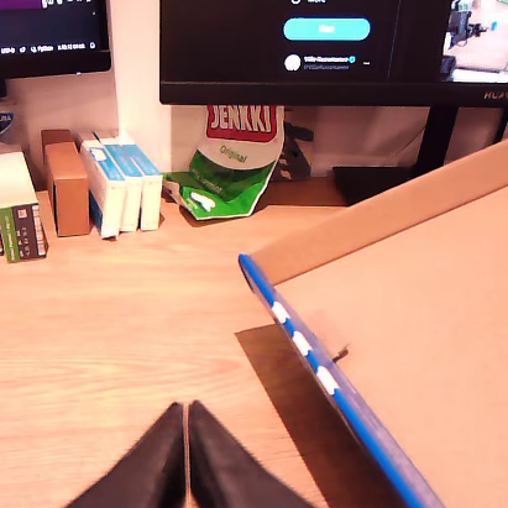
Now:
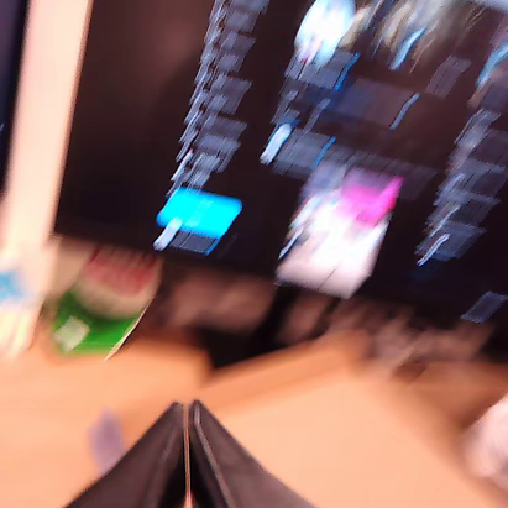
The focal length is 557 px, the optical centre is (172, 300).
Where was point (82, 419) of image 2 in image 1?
[224, 277]
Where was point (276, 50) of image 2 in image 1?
out of view
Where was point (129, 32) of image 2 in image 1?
out of view
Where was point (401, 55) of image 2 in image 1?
out of view
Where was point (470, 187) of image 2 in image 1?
out of view
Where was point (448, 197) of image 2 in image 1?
out of view
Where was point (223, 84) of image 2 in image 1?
out of view
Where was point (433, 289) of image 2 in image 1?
out of view
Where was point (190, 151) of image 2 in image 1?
out of view
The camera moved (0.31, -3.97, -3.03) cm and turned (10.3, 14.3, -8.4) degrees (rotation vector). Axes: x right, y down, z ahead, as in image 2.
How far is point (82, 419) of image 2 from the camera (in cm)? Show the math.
In image 1: (224, 277)
Lens distortion: small
Without the rotation = (224, 277) rotated by (-10.3, -14.3, 8.4) degrees = (79, 376)
Disparity in y = 376 - 419 = -43 px
Pixels from centre = 376 - 300 = 76 px
Depth = (focal length * move down - pixels from centre * move ahead) / disparity = (557 * (-3.97) - 76 * (-3.03)) / (-43) = (-2211.29 - (-230.28)) / (-43) = -1981.01 / (-43) = 46.1 cm
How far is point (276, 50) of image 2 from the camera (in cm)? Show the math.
In image 1: out of view, so can't triangulate
Depth by eye: about 48.9 cm
